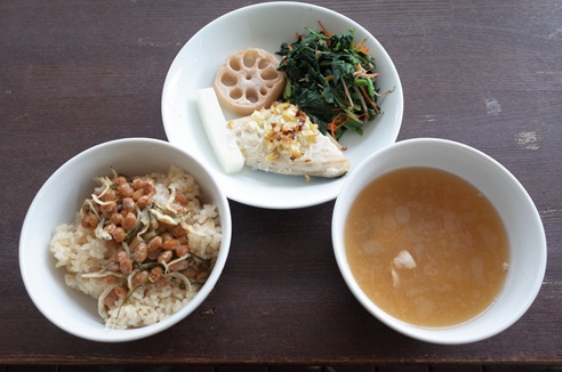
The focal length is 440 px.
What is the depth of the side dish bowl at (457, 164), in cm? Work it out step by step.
Edges: (332, 240), (546, 240)
Real size ≈ 16.2 cm
Size in the image = 546 − 332 = 214 px
Depth = focal length × real size / size in the image = 440 × 16.2 / 214 = 33.3 cm
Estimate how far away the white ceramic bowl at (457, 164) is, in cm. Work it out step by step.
Edges: (332, 240), (546, 240)
Real size ≈ 16.2 cm
Size in the image = 546 − 332 = 214 px
Depth = focal length × real size / size in the image = 440 × 16.2 / 214 = 33.3 cm
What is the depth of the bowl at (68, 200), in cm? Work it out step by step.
Edges: (19, 239), (231, 239)
Real size ≈ 16.1 cm
Size in the image = 231 − 19 = 212 px
Depth = focal length × real size / size in the image = 440 × 16.1 / 212 = 33.4 cm
